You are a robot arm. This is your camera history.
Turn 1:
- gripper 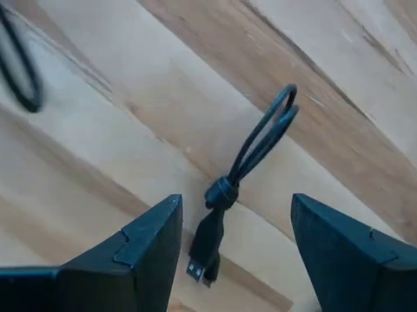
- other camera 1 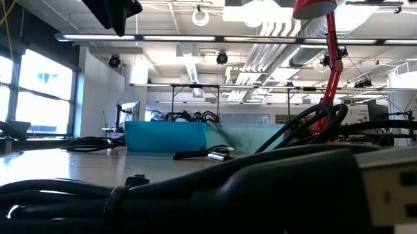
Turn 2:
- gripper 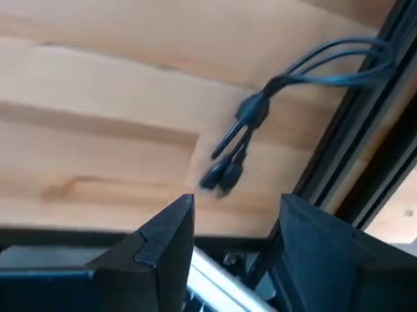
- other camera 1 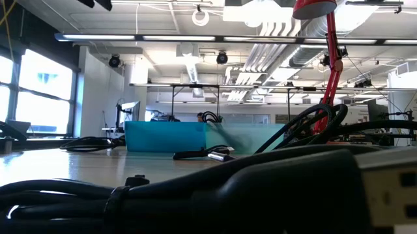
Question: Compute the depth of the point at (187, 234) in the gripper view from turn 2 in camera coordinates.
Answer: 3.4 in

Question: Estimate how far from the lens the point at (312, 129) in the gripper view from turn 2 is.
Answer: 8.2 in

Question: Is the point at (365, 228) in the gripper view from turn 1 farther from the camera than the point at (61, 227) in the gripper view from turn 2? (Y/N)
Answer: N

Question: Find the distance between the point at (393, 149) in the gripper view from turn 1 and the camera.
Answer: 8.1 in

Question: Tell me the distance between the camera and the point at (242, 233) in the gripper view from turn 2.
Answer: 10.4 in

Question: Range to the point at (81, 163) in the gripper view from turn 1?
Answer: 6.7 in

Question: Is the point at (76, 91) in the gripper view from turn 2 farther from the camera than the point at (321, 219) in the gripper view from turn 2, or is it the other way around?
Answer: The point at (76, 91) in the gripper view from turn 2

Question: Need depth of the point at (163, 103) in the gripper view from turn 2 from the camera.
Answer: 6.9 in

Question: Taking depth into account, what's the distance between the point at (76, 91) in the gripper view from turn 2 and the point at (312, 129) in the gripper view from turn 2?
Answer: 6.3 in

